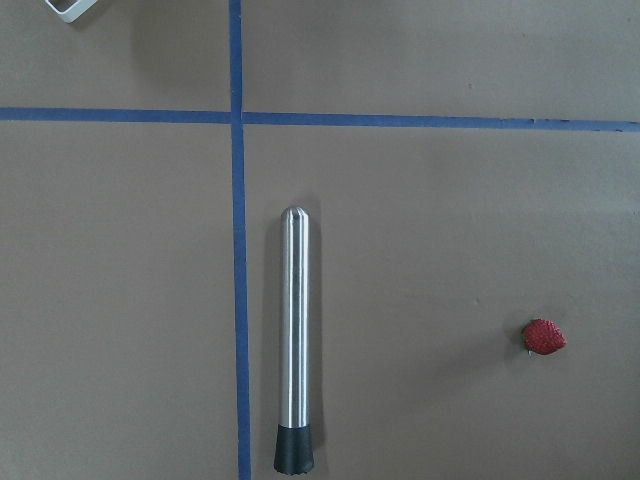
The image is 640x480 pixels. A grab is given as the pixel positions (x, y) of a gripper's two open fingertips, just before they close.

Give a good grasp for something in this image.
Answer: [[529, 363], [544, 307]]

